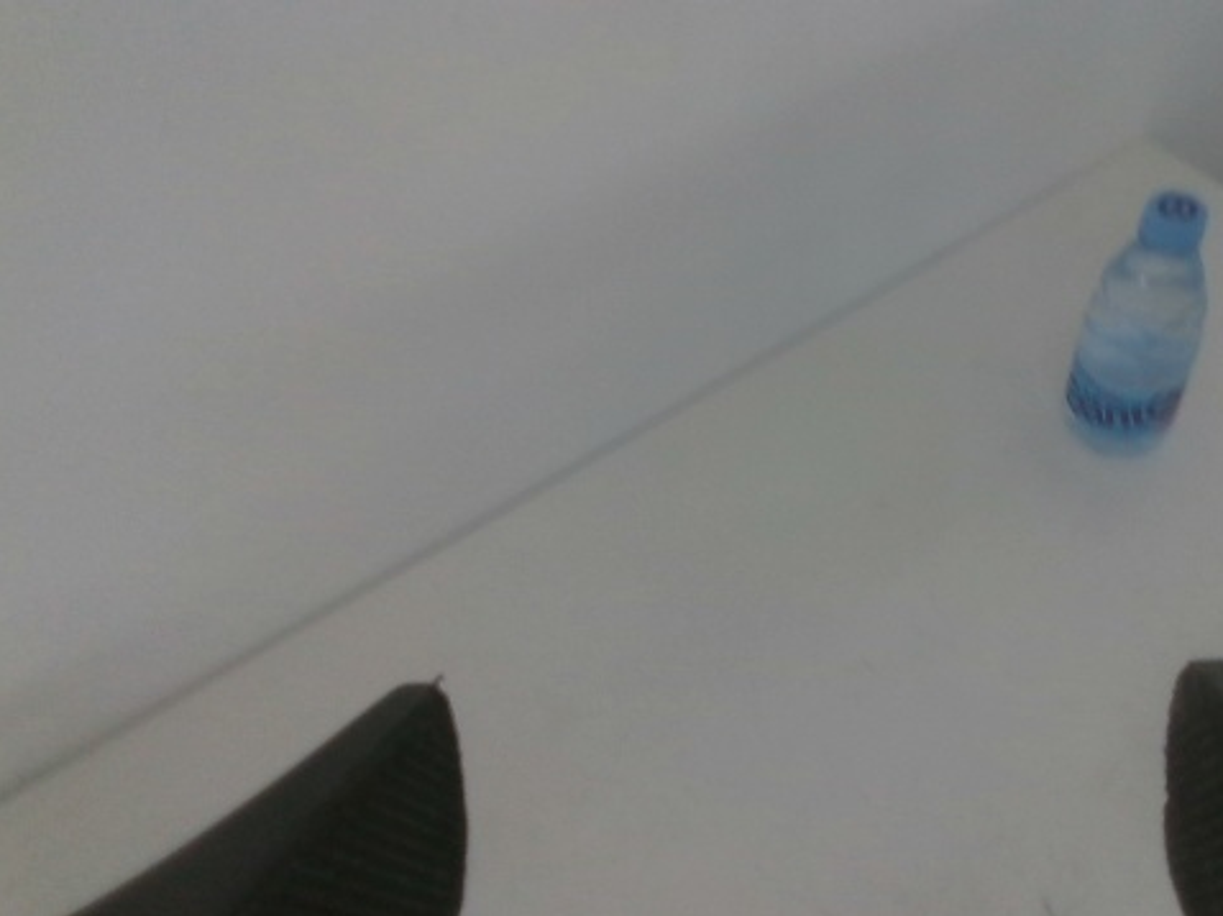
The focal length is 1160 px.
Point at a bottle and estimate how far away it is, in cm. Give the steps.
Pixel: (1147, 310)
Endpoints: (1087, 307), (1201, 336)
Size in the image = √((1201 - 1087)² + (336 - 307)²) = 118 px
Actual size ≈ 6.1 cm
Distance = focal length · actual size / size in the image = 1160 · 6.1 / 118 = 60.0 cm
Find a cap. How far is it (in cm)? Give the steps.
Pixel: (1175, 216)
Endpoints: (1141, 215), (1204, 227)
Size in the image = √((1204 - 1141)² + (227 - 215)²) = 64 px
Actual size ≈ 3.1 cm
Distance = focal length · actual size / size in the image = 1160 · 3.1 / 64 = 56.2 cm
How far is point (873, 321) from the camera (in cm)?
81.1
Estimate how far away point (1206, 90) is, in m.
0.92
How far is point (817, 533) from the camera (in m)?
0.70
